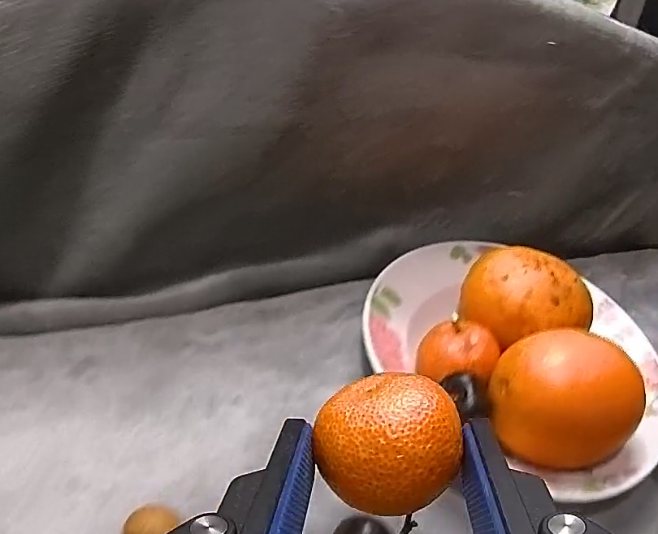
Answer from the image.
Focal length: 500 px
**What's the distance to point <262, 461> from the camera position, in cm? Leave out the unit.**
20.1

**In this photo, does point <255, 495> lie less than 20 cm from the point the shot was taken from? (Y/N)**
Y

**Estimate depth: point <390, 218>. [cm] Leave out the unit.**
30.5

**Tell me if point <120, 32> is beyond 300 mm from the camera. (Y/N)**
N

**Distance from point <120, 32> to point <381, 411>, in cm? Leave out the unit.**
18.2

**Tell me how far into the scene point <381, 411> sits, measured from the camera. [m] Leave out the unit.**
0.107

